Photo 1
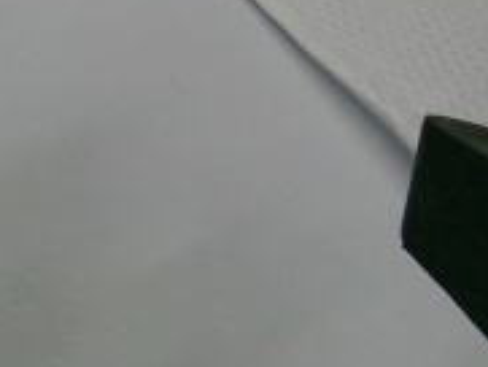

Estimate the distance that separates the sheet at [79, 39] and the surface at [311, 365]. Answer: Just about 15.4 centimetres.
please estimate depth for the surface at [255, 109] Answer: Approximately 23.3 centimetres.
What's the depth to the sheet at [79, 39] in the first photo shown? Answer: I'd estimate 23.5 centimetres.
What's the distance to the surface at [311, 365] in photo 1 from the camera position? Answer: Around 18.0 centimetres.
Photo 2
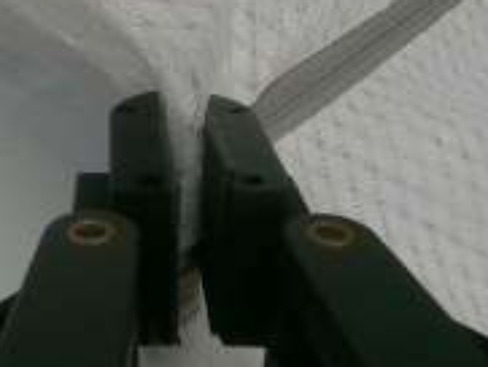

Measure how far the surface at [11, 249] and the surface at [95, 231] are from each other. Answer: Around 5.8 centimetres.
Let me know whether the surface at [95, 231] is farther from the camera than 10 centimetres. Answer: No
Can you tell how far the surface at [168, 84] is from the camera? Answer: 10.9 centimetres.
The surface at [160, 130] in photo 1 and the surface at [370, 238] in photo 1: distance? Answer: About 8.3 centimetres, straight-line.
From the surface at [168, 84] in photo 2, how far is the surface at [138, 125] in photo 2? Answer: approx 1.5 centimetres
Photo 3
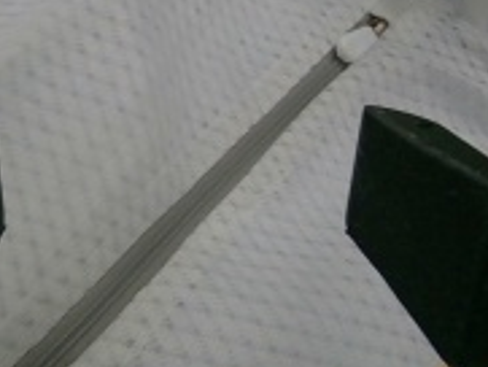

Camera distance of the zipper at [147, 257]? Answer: Somewhere near 17.3 centimetres.
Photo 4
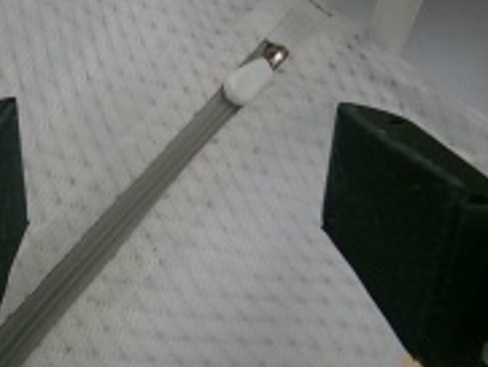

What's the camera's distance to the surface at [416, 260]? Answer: The surface at [416, 260] sits about 9.3 centimetres away.
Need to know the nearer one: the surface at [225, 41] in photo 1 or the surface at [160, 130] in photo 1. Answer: It looks like the surface at [160, 130] in photo 1 is nearer.
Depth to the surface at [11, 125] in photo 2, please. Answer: Roughly 12.5 centimetres from the viewpoint.
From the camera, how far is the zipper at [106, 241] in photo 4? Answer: I'd estimate 15.8 centimetres.
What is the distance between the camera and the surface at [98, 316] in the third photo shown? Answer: Approximately 16.1 centimetres.
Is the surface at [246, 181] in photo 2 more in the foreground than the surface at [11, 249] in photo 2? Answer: Yes
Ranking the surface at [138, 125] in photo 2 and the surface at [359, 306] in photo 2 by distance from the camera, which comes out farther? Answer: The surface at [138, 125] in photo 2.
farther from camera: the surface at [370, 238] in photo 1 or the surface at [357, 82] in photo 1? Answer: I think the surface at [357, 82] in photo 1.
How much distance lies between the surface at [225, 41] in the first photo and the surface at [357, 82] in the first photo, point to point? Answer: 5.7 centimetres or so.
